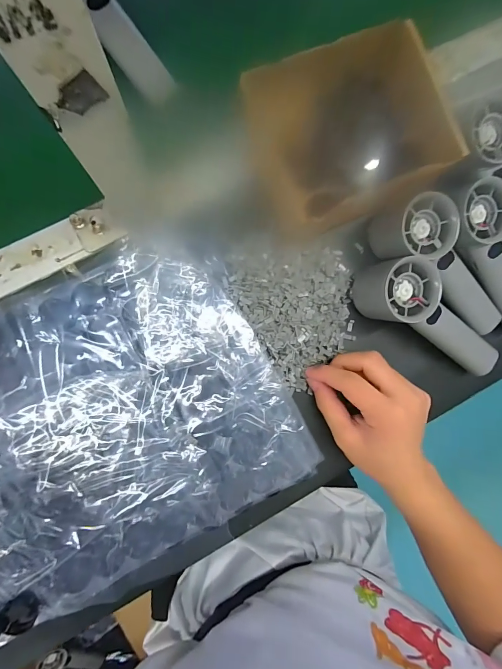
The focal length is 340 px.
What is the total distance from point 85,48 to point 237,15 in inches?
23.06

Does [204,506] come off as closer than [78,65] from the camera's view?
No

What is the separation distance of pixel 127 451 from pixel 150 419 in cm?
3.6

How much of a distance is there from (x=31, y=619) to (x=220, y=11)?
2.690 ft

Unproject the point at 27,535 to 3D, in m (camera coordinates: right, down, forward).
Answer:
(-0.193, 0.174, 0.291)

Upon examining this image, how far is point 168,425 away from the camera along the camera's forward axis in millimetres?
308

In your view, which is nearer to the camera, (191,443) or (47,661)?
(191,443)

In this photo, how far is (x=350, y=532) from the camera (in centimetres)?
42.4

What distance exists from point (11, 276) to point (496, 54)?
21.65 inches

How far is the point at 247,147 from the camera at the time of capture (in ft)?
1.052

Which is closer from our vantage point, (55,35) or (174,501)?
(55,35)

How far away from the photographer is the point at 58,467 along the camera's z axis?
298 mm

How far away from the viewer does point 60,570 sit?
11.62 inches

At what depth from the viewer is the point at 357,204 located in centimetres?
33.5

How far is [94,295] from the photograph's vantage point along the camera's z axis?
30.6 centimetres

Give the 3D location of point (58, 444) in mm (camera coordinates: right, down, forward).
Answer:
(-170, 97, 297)

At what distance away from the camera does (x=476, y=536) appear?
0.301 metres

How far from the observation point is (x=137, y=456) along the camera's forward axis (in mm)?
307

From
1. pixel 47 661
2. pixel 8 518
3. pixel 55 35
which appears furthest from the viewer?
pixel 47 661

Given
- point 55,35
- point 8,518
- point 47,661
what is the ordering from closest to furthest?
point 55,35, point 8,518, point 47,661

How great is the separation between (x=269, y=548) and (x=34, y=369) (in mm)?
328

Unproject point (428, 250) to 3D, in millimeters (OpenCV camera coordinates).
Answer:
(163, -77, 308)

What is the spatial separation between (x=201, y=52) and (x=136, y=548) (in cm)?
70.9
